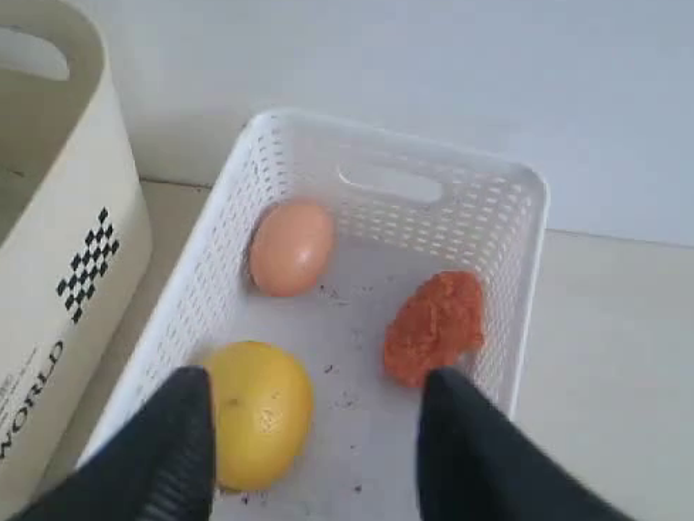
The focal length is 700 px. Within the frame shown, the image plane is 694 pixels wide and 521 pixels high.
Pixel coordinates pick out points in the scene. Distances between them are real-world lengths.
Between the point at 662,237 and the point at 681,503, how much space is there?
14.3cm

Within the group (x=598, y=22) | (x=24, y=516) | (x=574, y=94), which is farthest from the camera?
(x=574, y=94)

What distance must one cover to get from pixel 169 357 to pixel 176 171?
0.501 ft

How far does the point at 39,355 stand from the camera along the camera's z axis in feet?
0.936

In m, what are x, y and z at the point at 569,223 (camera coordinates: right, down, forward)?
(0.126, -0.021, 0.405)

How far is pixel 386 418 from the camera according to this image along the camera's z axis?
0.351 meters

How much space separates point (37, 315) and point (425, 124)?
201 millimetres

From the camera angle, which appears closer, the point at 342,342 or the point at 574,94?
the point at 574,94

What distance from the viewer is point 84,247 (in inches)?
11.77

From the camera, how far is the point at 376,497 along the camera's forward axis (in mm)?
332

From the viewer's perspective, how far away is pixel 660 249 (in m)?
0.407

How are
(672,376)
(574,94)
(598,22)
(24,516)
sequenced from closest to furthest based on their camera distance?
(24,516)
(598,22)
(574,94)
(672,376)

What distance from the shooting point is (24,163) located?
40.9cm

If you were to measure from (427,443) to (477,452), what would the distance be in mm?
22

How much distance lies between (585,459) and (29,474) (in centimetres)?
25.6

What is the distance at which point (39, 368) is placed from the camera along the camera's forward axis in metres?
0.289

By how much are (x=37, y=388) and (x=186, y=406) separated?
0.223 meters

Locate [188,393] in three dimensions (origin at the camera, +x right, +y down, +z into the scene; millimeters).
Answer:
(-23, 20, 104)

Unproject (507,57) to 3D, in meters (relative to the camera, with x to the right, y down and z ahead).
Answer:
(0.070, -0.089, 0.308)

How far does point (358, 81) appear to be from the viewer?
0.333 metres

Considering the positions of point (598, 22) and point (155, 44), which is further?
point (155, 44)

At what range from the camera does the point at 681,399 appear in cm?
36.2

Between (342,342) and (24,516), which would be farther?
(342,342)
